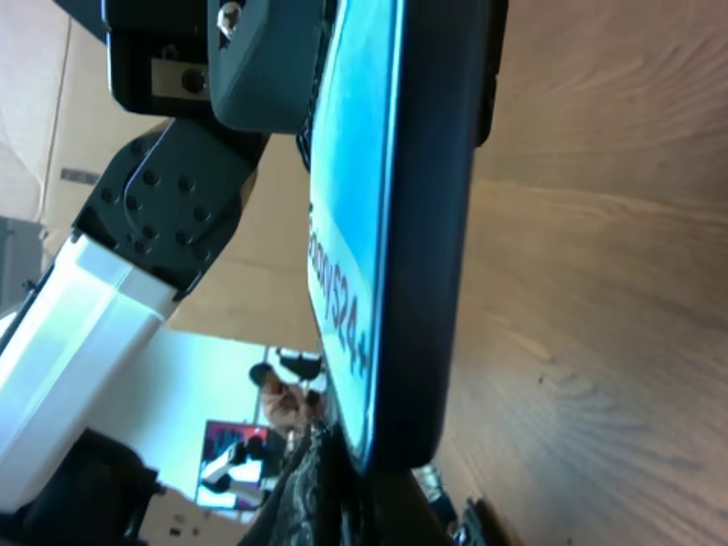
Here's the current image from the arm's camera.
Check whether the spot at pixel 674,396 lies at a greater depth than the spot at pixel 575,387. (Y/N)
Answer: N
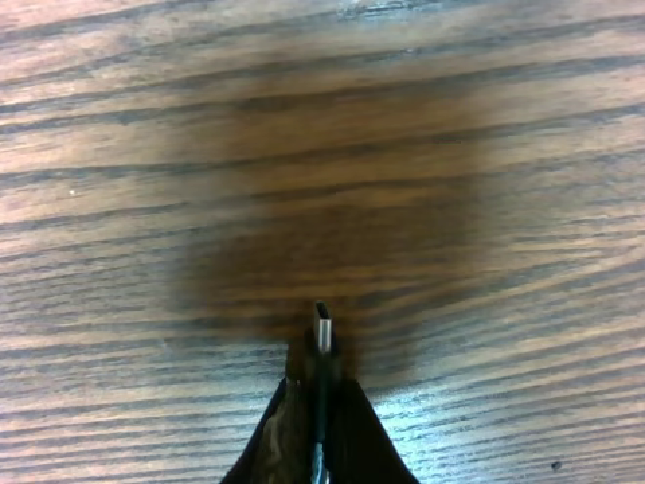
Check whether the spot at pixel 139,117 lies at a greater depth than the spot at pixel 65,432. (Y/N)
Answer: N
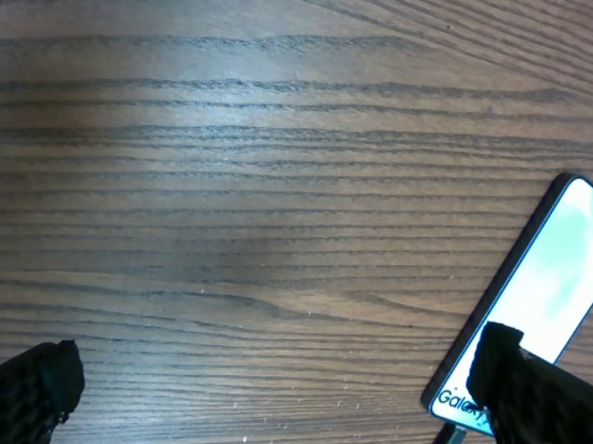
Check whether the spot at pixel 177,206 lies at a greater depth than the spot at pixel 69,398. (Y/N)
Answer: Y
